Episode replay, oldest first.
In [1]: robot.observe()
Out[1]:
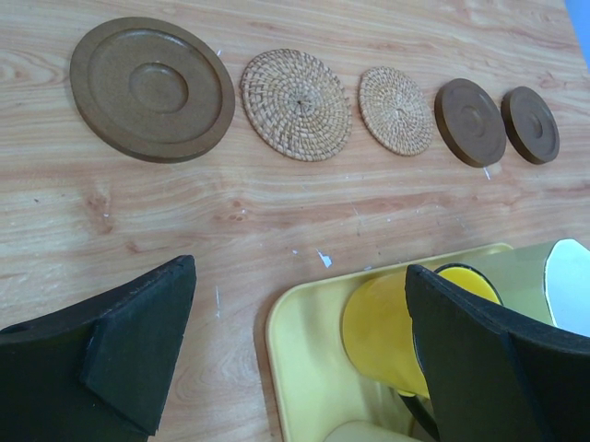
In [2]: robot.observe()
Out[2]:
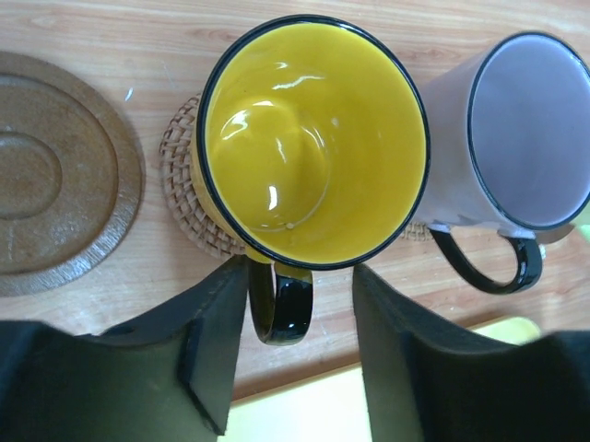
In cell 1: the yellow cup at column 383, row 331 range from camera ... 24 cm
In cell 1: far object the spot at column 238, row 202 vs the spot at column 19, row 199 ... The spot at column 238, row 202
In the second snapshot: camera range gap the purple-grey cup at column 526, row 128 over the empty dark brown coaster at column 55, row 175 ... 3 cm
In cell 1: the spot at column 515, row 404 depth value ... 7 cm
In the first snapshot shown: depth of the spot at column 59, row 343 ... 7 cm
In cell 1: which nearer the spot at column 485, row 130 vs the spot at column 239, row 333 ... The spot at column 239, row 333
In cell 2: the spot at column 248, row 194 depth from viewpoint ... 20 cm
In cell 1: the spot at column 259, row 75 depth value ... 30 cm
